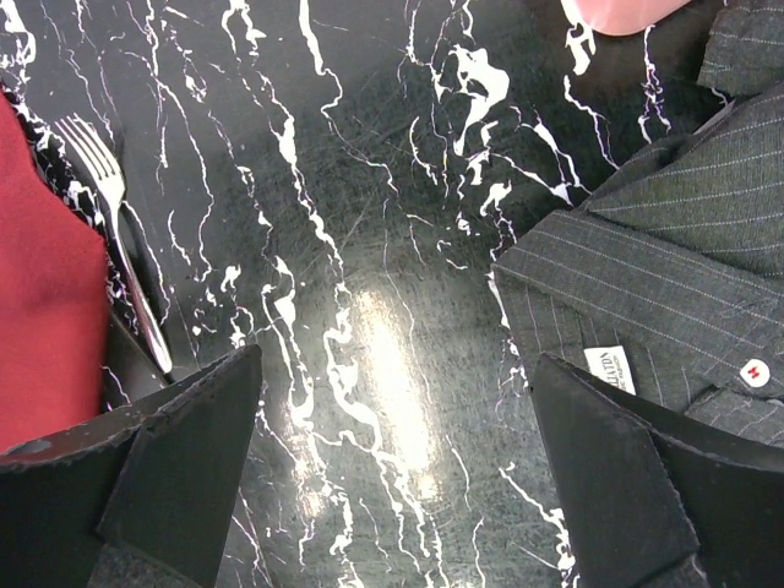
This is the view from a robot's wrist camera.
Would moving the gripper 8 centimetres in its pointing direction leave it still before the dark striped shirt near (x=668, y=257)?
No
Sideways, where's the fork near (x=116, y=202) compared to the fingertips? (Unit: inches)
8.1 inches left
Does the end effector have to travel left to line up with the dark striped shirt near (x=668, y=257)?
No
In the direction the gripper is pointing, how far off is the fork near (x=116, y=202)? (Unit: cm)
Approx. 20.4 centimetres
